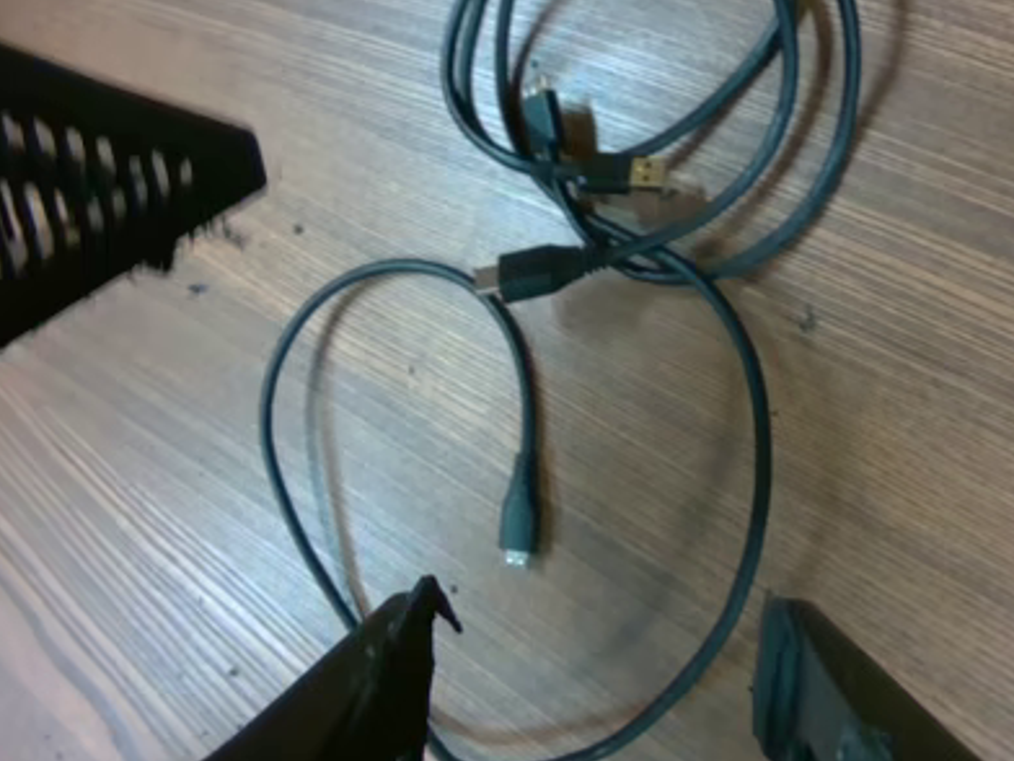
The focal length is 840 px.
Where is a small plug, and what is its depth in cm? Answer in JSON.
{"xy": [518, 521], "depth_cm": 33.6}
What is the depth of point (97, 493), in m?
0.450
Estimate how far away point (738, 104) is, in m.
0.310
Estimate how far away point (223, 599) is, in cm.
41.0
